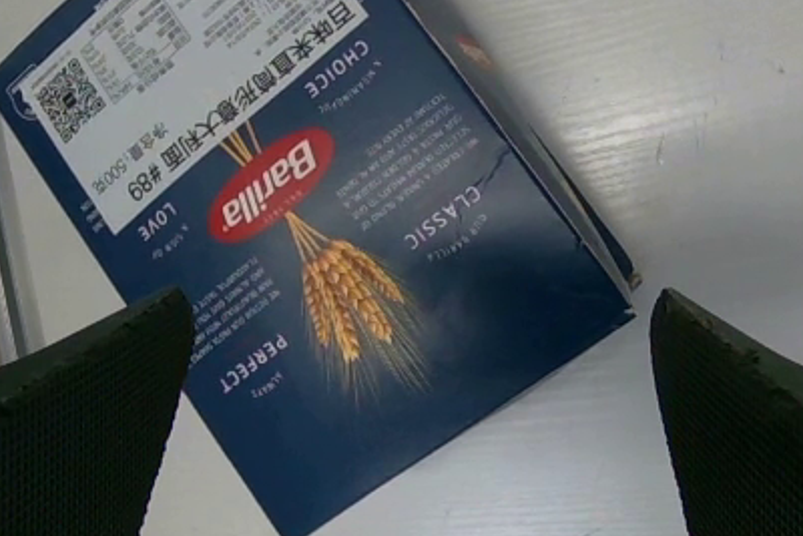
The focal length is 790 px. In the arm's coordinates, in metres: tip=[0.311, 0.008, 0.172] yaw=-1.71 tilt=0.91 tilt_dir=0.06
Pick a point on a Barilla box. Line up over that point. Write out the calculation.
Barilla box: at (261, 113)
Going straight down, the gripper lands at: (502, 267)
Offset right in the picture ~ -0.076 m
Offset up in the picture ~ 0.047 m
Picture right, in the arm's axes = (cos(yaw), sin(yaw)) = (cos(-1.71), sin(-1.71)) = (-0.139, -0.990)
Picture up, in the arm's axes = (-sin(yaw), cos(yaw)) = (0.990, -0.139)
Move = offset right * picture right + offset up * picture up = -0.076 * (-0.139, -0.990) + 0.047 * (0.990, -0.139) = (0.057, 0.069) m
Goal = tip + move = (0.311, 0.008) + (0.057, 0.069) = (0.368, 0.077) m
Length of the move = sqrt(0.057**2 + 0.069**2) = 0.089 m
Already lined up (within 0.02 m)? 0.089 >= 0.02, so no
